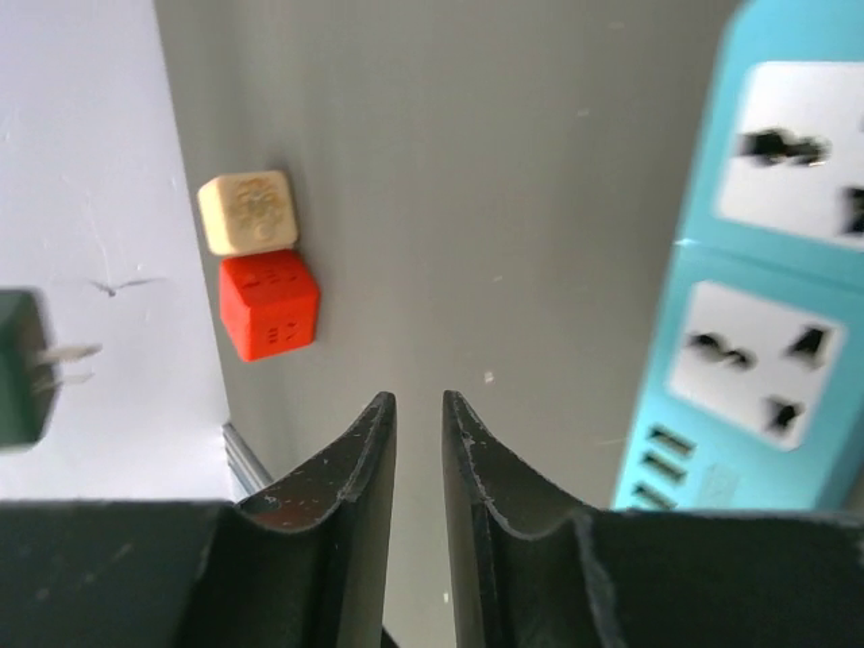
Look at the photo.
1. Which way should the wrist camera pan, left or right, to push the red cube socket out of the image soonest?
Right.
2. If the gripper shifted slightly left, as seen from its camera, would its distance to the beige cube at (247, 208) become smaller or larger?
Smaller.
